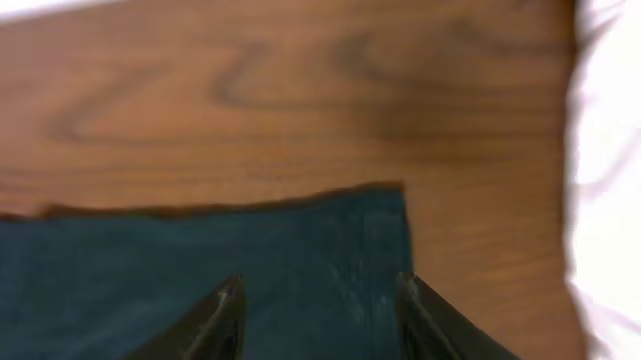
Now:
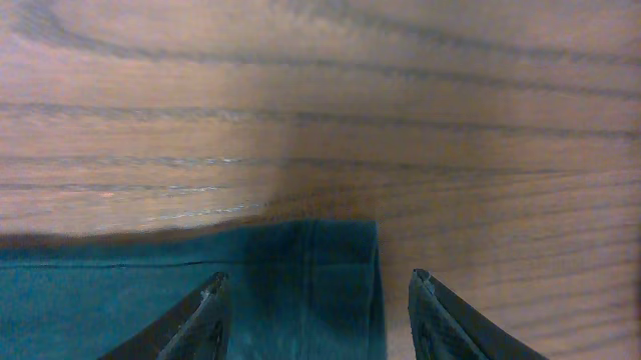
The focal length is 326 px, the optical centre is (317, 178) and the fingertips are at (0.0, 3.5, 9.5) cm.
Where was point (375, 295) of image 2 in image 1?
[404, 228]
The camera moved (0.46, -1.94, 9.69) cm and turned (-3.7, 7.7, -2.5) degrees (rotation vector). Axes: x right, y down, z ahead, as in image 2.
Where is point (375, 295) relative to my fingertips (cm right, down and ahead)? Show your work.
Same point in image 1: (404, 228)
Lens distortion: small
Without the rotation = (404, 228) rotated by (3.7, -7.7, 2.5) degrees = (356, 208)
Parallax in y = 208 - 295 = -87 px
Pixels from centre = 208 - 178 = 30 px
Depth = (focal length · move down - pixels from centre · move ahead) / parallax = (326 · (-1.94) - 30 · 9.69) / (-87) = (-632.44 - 290.7) / (-87) = -923.14 / (-87) = 10.6 cm
Right of the camera = (x - centre x) · depth / focal length = (375 - 317) · 10.6 / 326 = 1.9 cm
Down from the camera = (y - centre y) · depth / focal length = (295 - 178) · 10.6 / 326 = 3.8 cm
Offset = (right, down, depth) - fingertips = (1.9, 3.8, 10.6) - (0.0, 3.5, 9.5) = (1.9, 0.3, 1.1) cm
Between the fingers? maybe
